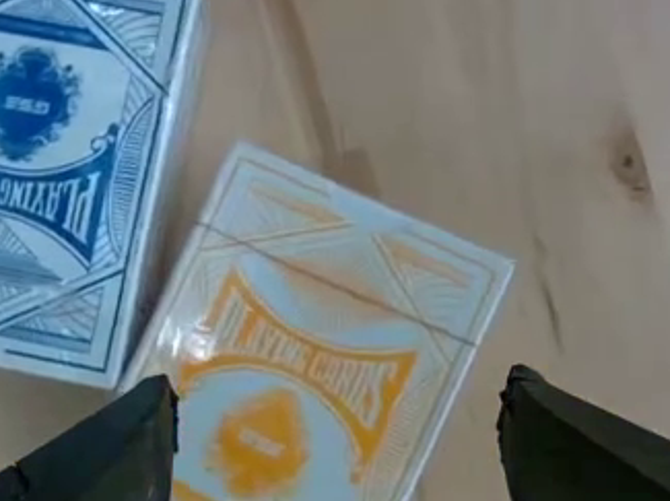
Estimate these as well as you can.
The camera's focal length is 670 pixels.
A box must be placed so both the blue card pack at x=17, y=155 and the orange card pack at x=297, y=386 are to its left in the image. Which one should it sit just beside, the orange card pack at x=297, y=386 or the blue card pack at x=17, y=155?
The orange card pack
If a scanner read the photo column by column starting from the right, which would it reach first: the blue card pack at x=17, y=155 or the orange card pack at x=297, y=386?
The orange card pack
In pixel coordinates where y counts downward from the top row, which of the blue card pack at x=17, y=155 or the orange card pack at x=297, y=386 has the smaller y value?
The blue card pack
